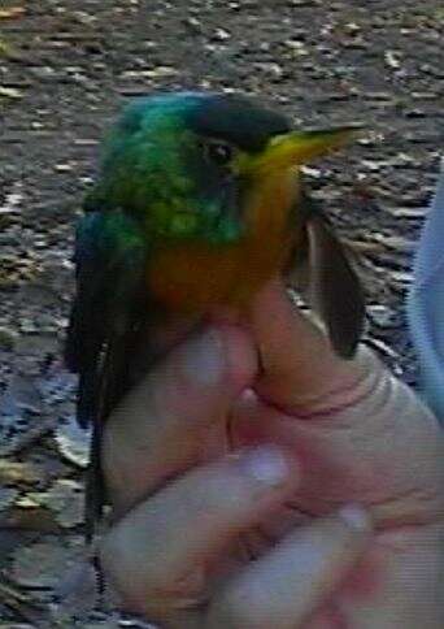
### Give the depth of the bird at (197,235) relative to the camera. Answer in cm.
approximately 64.6 centimeters

